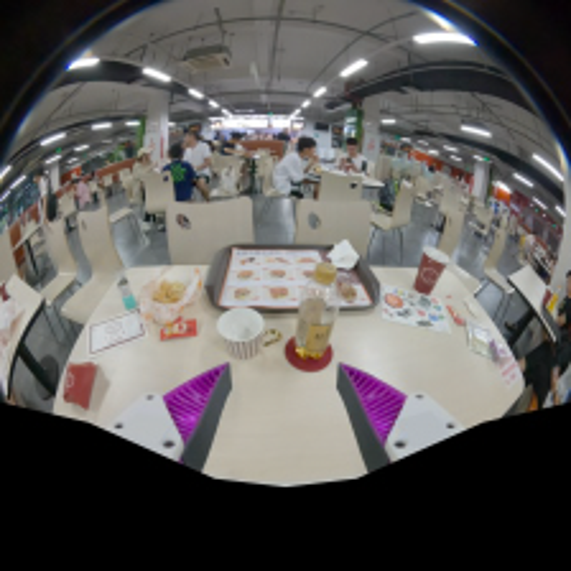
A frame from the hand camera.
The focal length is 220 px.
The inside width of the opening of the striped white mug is 74 millimeters.
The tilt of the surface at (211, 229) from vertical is 16°.
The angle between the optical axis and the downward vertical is 53°.
